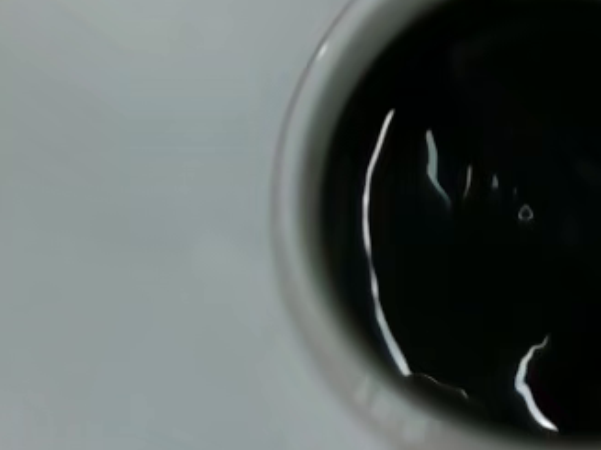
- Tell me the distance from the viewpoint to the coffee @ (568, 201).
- approx. 0.237 metres
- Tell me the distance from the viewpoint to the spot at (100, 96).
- approx. 0.252 metres
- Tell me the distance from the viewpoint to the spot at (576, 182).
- approx. 0.237 metres
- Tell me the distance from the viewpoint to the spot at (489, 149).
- approx. 0.240 metres
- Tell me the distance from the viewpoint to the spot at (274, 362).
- approx. 0.242 metres
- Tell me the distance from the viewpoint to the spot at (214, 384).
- approx. 0.244 metres
